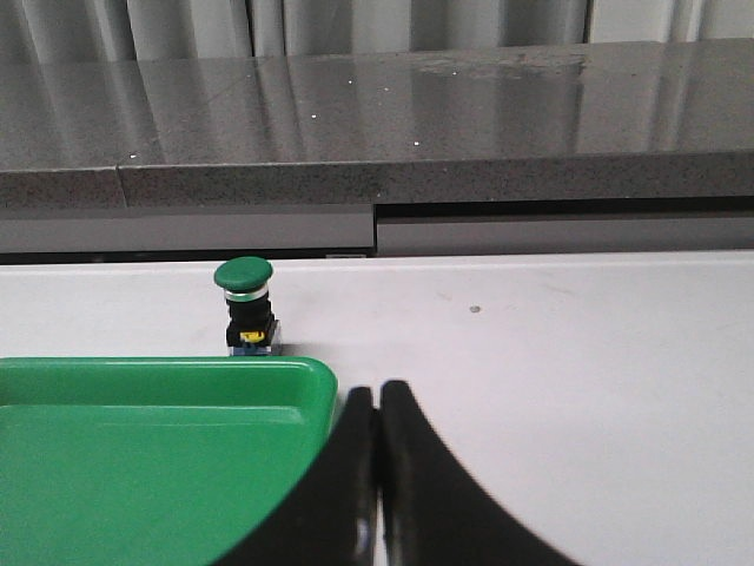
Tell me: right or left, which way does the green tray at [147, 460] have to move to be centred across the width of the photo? Right.
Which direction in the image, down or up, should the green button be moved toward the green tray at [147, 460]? Down.
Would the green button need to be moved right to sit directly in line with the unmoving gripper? Yes.
